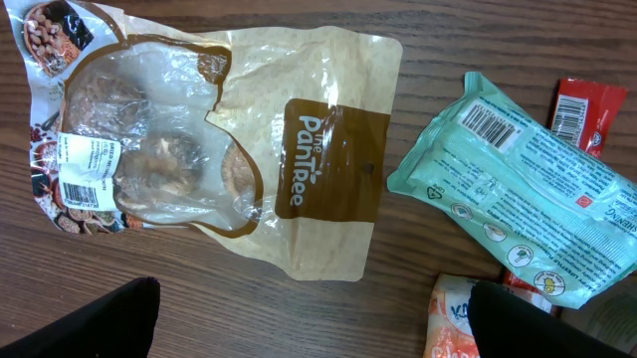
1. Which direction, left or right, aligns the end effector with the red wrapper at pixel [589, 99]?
right
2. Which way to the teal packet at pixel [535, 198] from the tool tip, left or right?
right
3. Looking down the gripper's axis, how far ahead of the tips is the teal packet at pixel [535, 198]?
~7.6 cm
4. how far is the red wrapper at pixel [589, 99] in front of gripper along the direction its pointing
~10.9 cm
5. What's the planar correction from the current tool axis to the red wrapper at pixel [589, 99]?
right: 15.2 cm, up: 3.7 cm
